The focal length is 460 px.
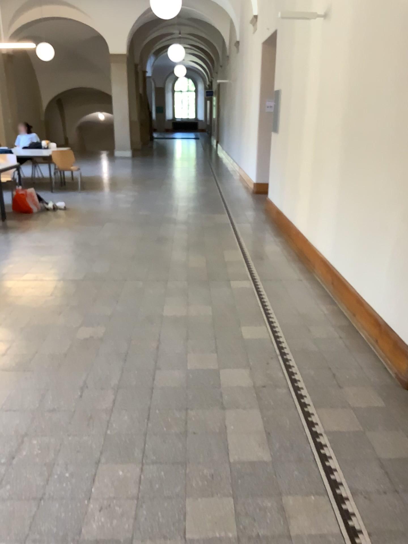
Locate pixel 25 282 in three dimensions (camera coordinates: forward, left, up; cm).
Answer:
(421, 164, -15)

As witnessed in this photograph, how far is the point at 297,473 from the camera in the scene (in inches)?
80.1

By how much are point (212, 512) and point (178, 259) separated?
3265 mm

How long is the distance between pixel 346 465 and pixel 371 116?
2.30 meters

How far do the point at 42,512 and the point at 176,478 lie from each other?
22.0 inches

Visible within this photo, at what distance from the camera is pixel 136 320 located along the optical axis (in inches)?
137

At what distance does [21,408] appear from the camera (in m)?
2.48

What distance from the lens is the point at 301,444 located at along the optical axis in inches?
87.4

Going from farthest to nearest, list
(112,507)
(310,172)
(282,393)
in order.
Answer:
(310,172) → (282,393) → (112,507)

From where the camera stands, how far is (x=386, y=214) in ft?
9.75

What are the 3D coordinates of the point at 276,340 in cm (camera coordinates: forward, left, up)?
(324, -52, -53)

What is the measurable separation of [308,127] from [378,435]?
3501 mm

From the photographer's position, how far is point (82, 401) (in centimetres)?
253

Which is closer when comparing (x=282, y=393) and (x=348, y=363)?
(x=282, y=393)

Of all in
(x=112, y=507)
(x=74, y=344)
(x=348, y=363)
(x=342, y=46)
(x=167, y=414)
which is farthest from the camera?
(x=342, y=46)

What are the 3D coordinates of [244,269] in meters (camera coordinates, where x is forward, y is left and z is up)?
(4.61, -0.42, -0.04)

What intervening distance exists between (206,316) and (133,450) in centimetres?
154

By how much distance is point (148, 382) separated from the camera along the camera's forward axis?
2.72m

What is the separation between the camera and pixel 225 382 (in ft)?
8.95

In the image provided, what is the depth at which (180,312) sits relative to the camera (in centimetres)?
366

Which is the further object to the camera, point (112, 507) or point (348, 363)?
point (348, 363)

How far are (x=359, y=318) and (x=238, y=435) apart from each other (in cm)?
153

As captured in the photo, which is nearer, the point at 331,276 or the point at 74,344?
the point at 74,344
